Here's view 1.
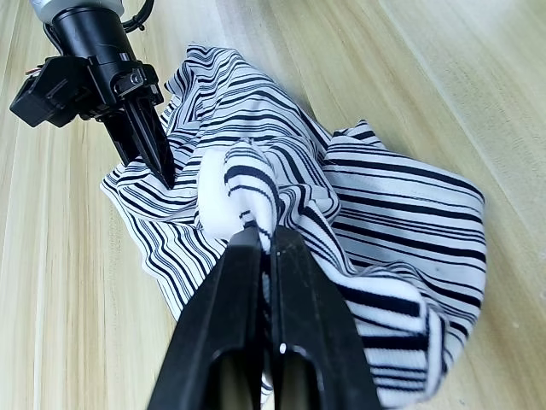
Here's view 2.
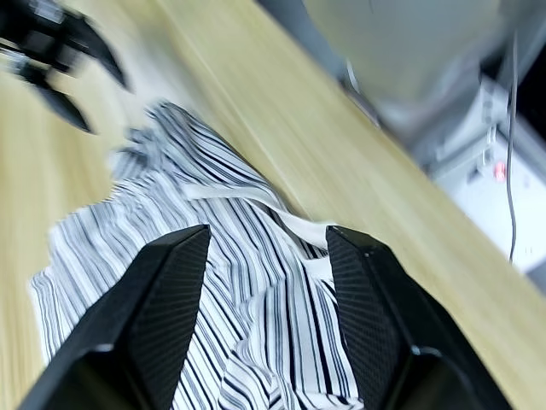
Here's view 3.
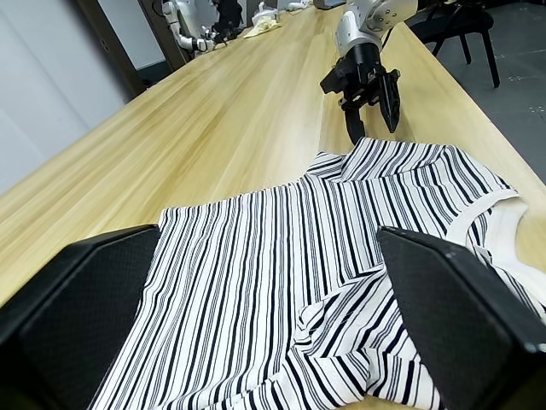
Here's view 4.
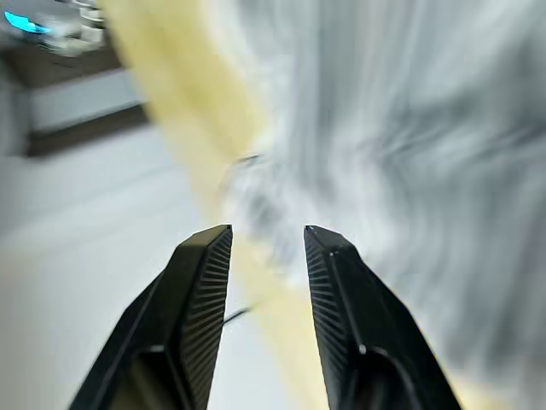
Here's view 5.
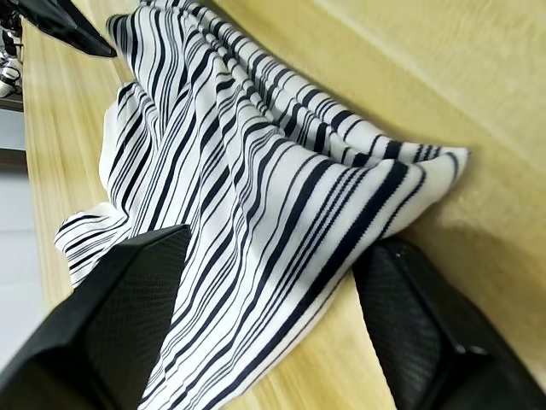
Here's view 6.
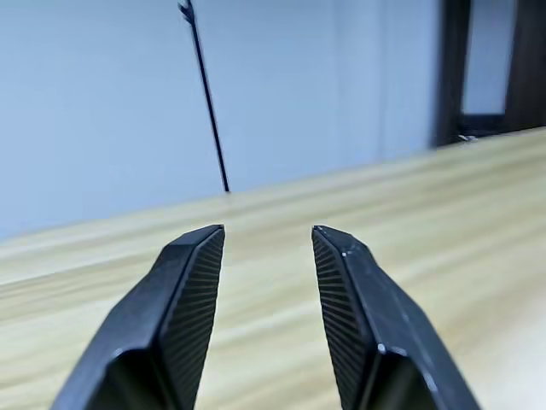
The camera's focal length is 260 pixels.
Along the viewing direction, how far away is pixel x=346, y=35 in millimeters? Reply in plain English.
Pixel x=346, y=35 sits about 939mm away.
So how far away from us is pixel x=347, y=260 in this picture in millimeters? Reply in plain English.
Close to 67mm.
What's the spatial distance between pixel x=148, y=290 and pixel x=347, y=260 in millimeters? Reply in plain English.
Somewhere around 49mm.
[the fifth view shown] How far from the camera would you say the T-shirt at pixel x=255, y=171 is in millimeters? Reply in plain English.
Approximately 105mm.
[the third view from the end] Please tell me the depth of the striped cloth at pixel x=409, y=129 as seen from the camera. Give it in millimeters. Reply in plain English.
Depth: 95mm.
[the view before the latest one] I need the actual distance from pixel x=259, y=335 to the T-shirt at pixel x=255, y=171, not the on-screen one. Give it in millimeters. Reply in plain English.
Approximately 70mm.
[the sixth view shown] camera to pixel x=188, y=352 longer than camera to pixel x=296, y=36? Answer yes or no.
No.
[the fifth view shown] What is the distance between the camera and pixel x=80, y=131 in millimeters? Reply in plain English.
Looks like 341mm.
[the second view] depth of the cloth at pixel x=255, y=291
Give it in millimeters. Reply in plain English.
The camera is 229mm from the cloth at pixel x=255, y=291.
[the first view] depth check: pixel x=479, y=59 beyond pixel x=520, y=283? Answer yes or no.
Yes.
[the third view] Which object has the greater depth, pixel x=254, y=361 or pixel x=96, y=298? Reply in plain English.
Pixel x=254, y=361 lies farther out.
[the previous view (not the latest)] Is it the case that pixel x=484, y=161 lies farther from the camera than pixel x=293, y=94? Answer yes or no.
No.
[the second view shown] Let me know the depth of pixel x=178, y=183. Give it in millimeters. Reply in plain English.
Depth: 298mm.
